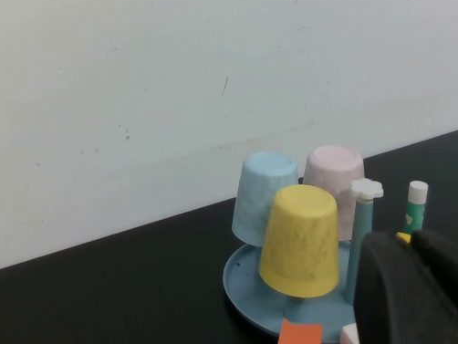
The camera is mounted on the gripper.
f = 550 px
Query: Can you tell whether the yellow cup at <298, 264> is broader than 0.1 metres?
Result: no
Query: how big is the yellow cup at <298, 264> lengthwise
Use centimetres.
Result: 9.3 centimetres
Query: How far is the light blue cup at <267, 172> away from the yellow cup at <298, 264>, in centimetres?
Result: 12.7 centimetres
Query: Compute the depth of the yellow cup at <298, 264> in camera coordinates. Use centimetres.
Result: 45.5 centimetres
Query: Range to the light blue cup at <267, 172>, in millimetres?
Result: 563 millimetres
